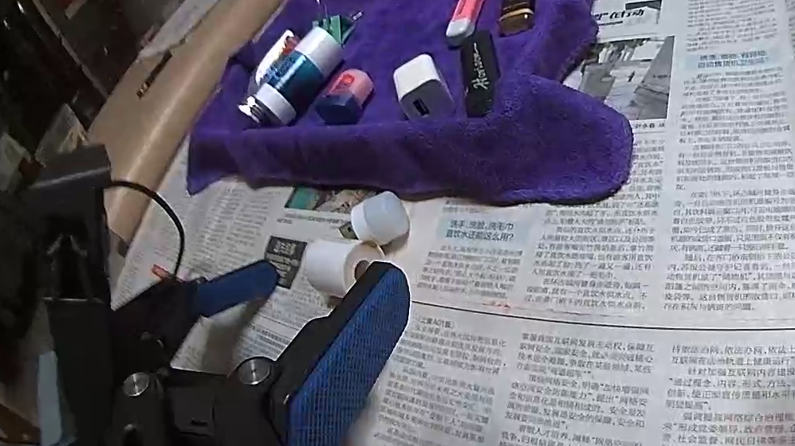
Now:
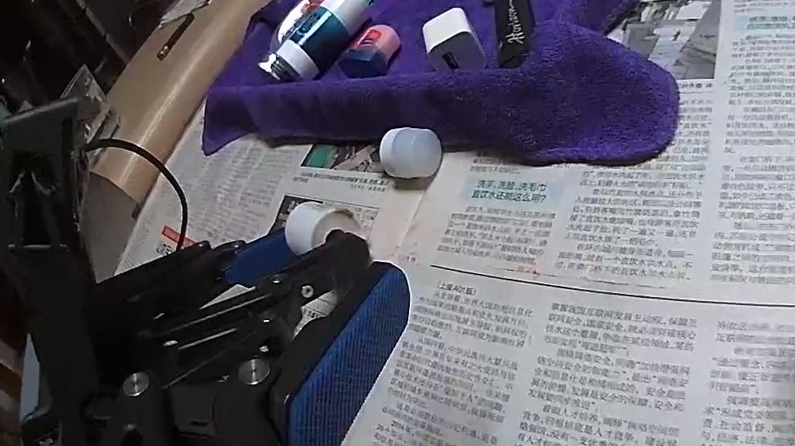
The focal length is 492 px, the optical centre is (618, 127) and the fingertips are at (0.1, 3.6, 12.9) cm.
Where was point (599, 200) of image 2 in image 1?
[561, 237]
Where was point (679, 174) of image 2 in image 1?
[634, 211]
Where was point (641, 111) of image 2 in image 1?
[598, 153]
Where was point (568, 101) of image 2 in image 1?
[529, 147]
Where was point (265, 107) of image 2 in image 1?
[247, 152]
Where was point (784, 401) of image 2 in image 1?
[734, 416]
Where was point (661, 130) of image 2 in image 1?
[616, 170]
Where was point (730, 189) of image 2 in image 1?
[680, 223]
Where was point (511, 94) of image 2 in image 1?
[477, 142]
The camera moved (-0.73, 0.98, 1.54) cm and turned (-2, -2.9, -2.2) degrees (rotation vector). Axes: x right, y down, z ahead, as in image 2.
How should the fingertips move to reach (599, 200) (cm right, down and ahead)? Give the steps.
Match in image 1: (561, 237)
Lens distortion: too large to triangulate
Depth by eye ≈ 18.3 cm
Right of the camera = (x − centre x) × depth / focal length = (599 − 618) × 18.3 / 492 = -0.7 cm
Down from the camera = (y − centre y) × depth / focal length = (200 − 127) × 18.3 / 492 = 2.7 cm
From the fingertips = (right, down, depth) − fingertips = (-0.7, 2.7, 18.3) − (0.1, 3.6, 12.9) = (-0.8, -0.9, 5.4) cm
Would the fingertips close on that exact spot? no
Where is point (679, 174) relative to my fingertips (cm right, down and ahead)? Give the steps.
Match in image 1: (634, 211)
Lens distortion: small
Corrected for the turn = (634, 211) rotated by (2, 2.9, 2.2) degrees = (656, 195)
Disparity in x = 656 − 679 = -23 px
Pixels from centre = 656 − 618 = 38 px
Depth = (focal length × move right − pixels from centre × move ahead) / disparity = (492 × (-0.73) − 38 × 1.54) / (-23) = (-359.16 − 58.52) / (-23) = -417.68 / (-23) = 18.2 cm
Right of the camera = (x − centre x) × depth / focal length = (679 − 618) × 18.2 / 492 = 2.3 cm
Down from the camera = (y − centre y) × depth / focal length = (174 − 127) × 18.2 / 492 = 1.7 cm
From the fingertips = (right, down, depth) − fingertips = (2.3, 1.7, 18.2) − (0.1, 3.6, 12.9) = (2.2, -1.9, 5.3) cm
Would the fingertips close on that exact spot? no
